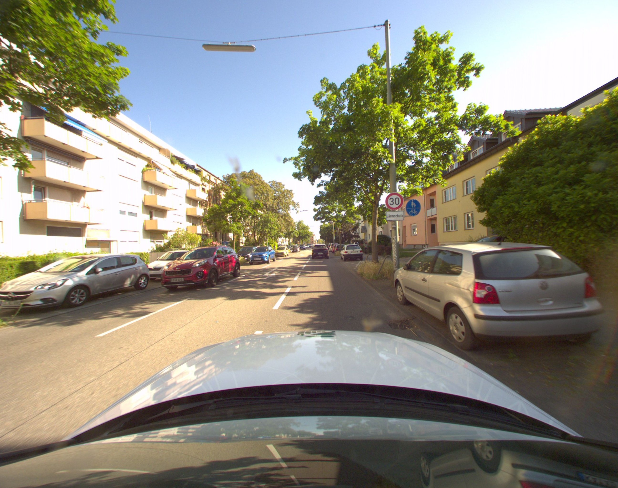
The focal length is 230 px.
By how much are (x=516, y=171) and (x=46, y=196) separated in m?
27.2

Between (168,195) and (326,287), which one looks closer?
(326,287)

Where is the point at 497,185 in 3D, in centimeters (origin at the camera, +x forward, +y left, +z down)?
(800, -636, -194)

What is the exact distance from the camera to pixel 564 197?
5.02 m

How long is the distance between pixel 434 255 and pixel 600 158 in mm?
4275

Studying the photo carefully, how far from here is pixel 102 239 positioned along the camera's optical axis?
19.8 meters

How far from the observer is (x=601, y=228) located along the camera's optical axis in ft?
16.7

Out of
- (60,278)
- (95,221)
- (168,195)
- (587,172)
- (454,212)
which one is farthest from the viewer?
(168,195)

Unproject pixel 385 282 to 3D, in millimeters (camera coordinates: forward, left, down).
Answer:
(8547, -2681, 1455)

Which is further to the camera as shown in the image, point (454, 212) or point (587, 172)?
point (454, 212)

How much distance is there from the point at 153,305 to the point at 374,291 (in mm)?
6409

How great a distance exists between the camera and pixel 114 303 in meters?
6.81

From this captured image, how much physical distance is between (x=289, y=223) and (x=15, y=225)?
122 ft

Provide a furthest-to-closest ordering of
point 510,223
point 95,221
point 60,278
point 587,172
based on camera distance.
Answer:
point 95,221 > point 510,223 > point 60,278 > point 587,172

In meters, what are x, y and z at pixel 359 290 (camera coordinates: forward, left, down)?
(7.53, -1.50, 1.54)

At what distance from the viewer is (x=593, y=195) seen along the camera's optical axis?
4648 mm

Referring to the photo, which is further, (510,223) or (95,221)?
(95,221)

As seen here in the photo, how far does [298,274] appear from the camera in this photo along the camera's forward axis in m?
11.5

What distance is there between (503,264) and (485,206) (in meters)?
6.48

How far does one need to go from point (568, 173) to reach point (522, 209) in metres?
1.50

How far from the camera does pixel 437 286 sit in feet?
12.5

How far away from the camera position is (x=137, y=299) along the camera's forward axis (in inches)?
291

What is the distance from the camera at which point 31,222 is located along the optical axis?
615 inches
